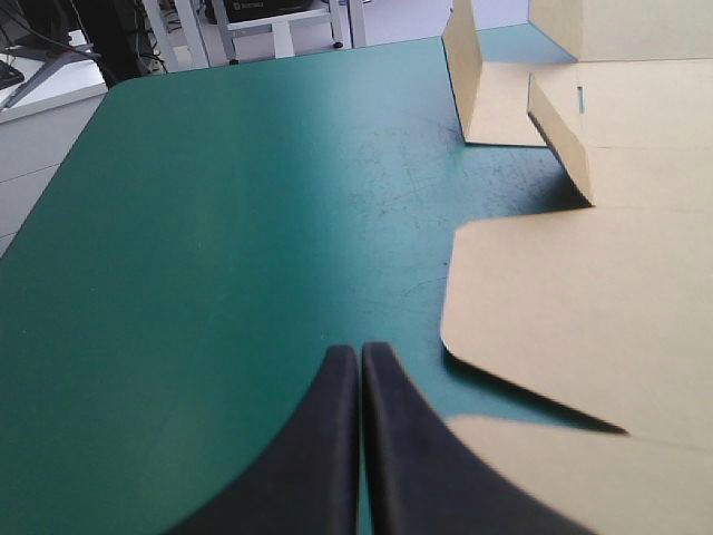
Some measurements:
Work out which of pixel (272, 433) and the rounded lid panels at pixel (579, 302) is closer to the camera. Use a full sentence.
Of pixel (272, 433) and the rounded lid panels at pixel (579, 302), the one in front from the camera's view is pixel (272, 433).
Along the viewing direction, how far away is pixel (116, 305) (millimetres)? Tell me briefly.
The distance between the lens and pixel (116, 305) is 378 mm.
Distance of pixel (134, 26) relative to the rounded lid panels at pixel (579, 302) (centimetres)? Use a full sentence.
Measured point to point, the rounded lid panels at pixel (579, 302) and pixel (134, 26) are 152.1 cm apart.
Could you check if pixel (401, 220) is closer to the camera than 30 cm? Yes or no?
no
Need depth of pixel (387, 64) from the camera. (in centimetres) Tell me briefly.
In camera coordinates, pixel (387, 64) has a depth of 65.5 cm.
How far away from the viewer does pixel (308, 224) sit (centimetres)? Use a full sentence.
From the viewpoint of this photo, pixel (308, 224) is 43.1 cm away.
